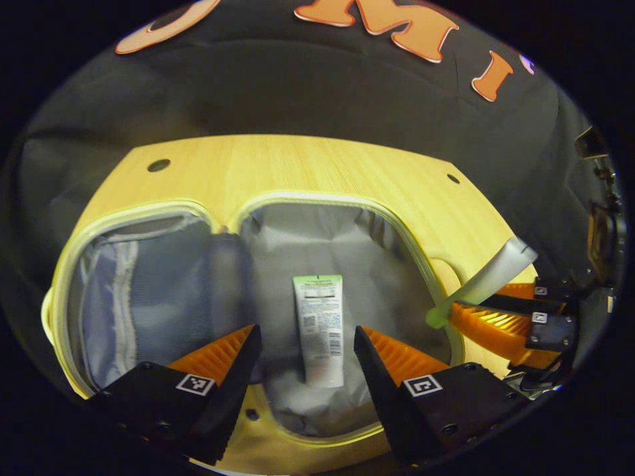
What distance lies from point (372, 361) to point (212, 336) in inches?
5.00

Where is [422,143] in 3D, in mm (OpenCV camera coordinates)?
(358, -364, 587)

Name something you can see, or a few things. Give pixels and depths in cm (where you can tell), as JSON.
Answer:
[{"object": "mesh pocket", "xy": [143, 297]}, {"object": "small pale-yellow suitcase", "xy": [415, 248], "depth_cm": 24.5}]

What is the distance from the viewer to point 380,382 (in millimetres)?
76

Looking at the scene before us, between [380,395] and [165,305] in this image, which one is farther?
[165,305]

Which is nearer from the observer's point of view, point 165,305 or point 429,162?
point 165,305

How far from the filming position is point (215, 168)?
1.181 feet

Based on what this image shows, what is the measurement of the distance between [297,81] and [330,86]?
0.251ft

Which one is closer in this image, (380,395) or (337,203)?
(380,395)

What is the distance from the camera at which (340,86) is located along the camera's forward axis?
1.218 ft

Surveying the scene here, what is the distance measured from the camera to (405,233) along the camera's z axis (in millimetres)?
258

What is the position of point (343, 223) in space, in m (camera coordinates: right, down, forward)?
(0.036, -0.022, 0.290)

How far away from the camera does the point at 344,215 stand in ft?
0.918

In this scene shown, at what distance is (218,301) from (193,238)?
93mm

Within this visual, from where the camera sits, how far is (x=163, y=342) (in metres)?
0.134

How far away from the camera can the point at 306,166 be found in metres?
0.426

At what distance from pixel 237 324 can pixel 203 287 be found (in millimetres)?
50

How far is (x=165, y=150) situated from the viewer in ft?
1.216
